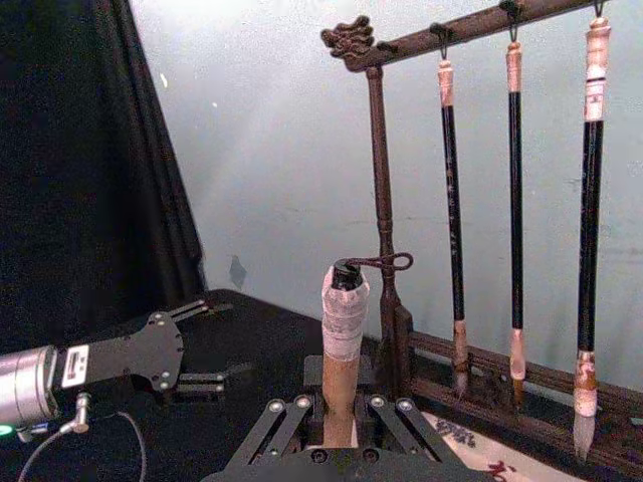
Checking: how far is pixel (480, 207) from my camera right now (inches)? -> Close to 16 in.
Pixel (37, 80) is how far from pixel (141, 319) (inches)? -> Roughly 20 in.
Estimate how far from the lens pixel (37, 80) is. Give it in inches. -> Looks like 30 in.
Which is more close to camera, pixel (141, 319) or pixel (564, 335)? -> Pretty sure it's pixel (564, 335).
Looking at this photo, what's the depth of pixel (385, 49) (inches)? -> Its depth is about 11 in.
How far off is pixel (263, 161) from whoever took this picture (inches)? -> About 26 in.
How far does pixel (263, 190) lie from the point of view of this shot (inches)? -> Estimated at 26 in.
